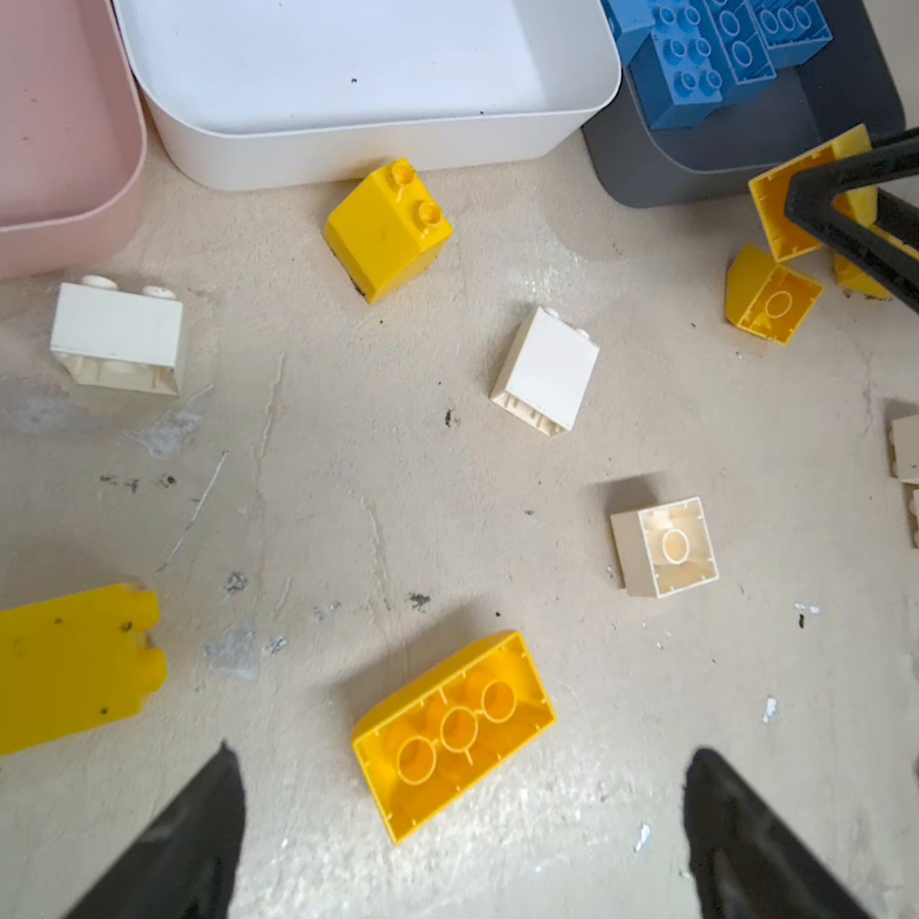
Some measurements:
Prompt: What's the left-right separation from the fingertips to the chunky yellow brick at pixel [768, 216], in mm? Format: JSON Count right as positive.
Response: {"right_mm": 124}

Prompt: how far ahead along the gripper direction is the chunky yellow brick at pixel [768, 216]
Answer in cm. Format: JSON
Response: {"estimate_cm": 18.6}

